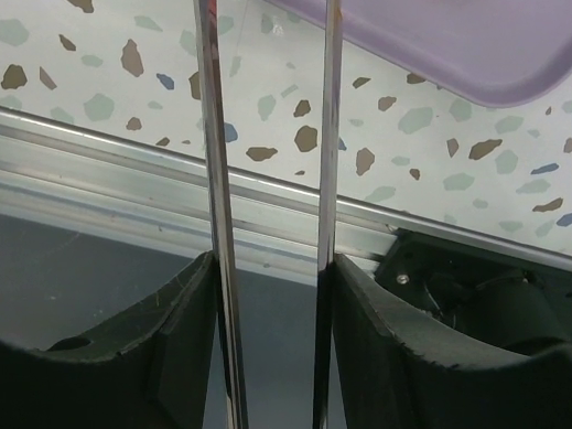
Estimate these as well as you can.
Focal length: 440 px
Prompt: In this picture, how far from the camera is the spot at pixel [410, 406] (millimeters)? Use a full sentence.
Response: Seen from the camera, the spot at pixel [410, 406] lies at a depth of 62 mm.

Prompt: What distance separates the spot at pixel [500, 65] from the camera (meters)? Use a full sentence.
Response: The spot at pixel [500, 65] appears at a camera distance of 0.235 m.

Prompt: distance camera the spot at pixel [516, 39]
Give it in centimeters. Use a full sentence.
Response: The camera sees the spot at pixel [516, 39] at a depth of 22.6 cm.

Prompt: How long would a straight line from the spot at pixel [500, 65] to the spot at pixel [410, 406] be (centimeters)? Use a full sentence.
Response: The straight-line distance between the spot at pixel [500, 65] and the spot at pixel [410, 406] is 22.7 cm.

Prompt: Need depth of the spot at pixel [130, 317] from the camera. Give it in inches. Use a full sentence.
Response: The estimated depth of the spot at pixel [130, 317] from the camera is 3.5 in.

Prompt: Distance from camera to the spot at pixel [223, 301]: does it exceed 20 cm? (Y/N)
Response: N.

